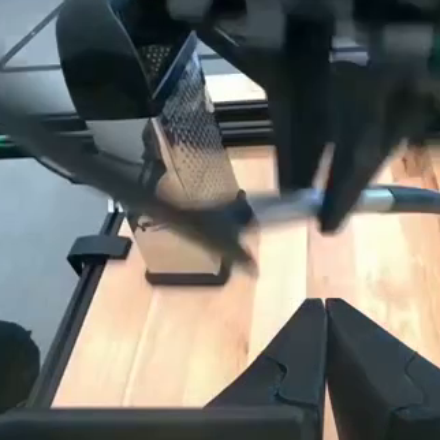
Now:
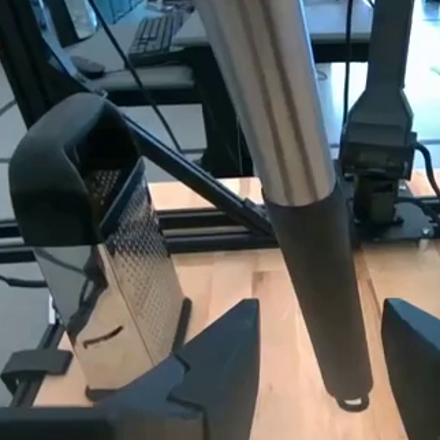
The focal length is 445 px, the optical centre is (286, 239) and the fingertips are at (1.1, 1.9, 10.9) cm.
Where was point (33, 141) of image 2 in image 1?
out of view
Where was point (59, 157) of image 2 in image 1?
[104, 10]
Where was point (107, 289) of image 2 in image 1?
[165, 173]
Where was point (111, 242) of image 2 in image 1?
[167, 128]
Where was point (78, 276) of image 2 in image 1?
[136, 158]
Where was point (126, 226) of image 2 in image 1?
[182, 114]
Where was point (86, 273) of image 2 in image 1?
[144, 157]
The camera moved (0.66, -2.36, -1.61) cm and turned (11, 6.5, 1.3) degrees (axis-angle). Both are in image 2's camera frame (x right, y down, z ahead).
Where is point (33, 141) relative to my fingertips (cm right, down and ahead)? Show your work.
In image 1: out of view, so can't triangulate
Depth by eye ≈ 26.8 cm
Right of the camera ≈ -15.4 cm
Down from the camera ≈ -6.0 cm
Offset = (right, down, depth) - fingertips = (-15.4, -6.0, 26.8) - (1.1, 1.9, 10.9) = (-16.5, -7.9, 15.9) cm
Would the fingertips close on that exact spot? no
